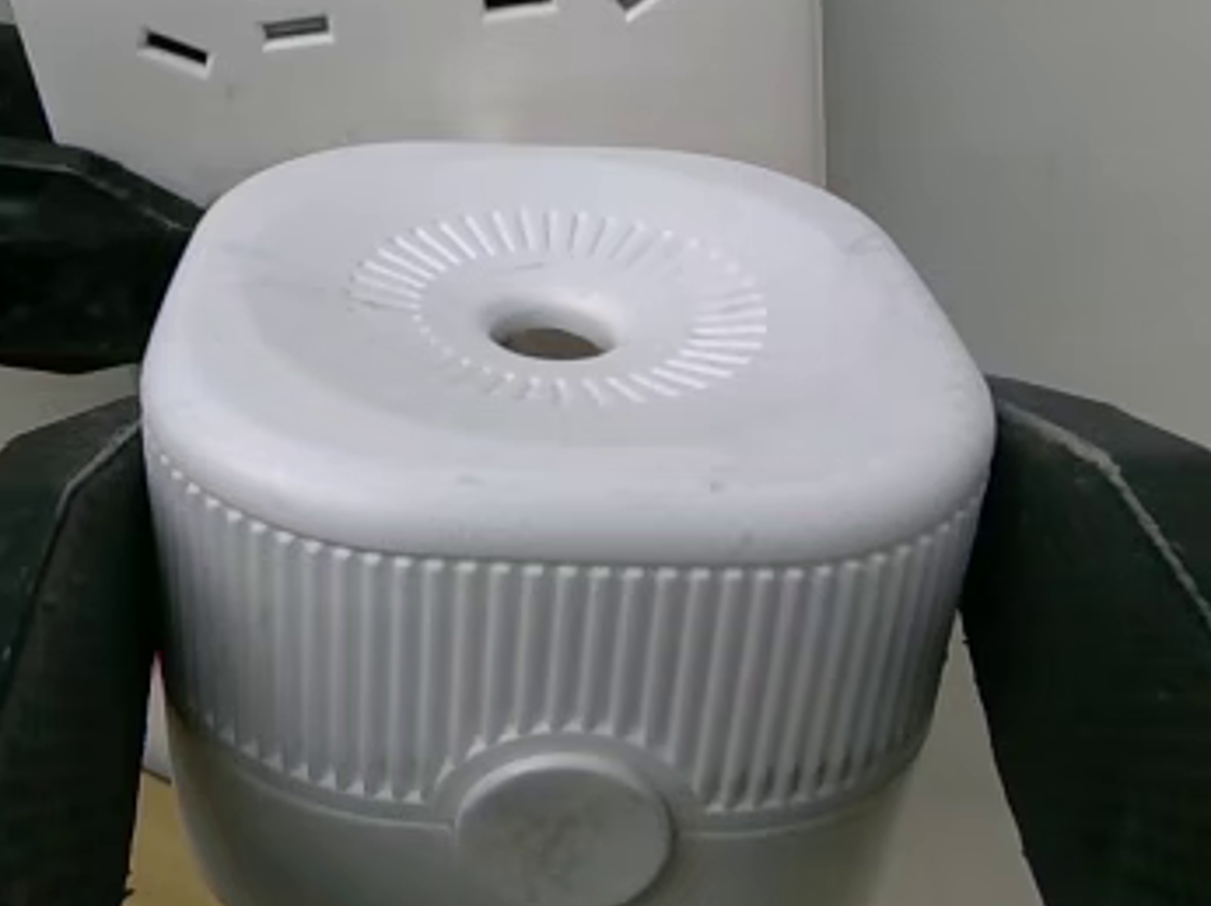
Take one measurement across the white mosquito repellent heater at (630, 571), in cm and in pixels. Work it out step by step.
True span ≈ 5.0 cm
Endpoints: (162, 571), (964, 571)
Apparent span = 964 - 162 = 802 px
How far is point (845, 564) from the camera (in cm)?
7.7
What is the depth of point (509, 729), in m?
0.078
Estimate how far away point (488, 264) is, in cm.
10.9
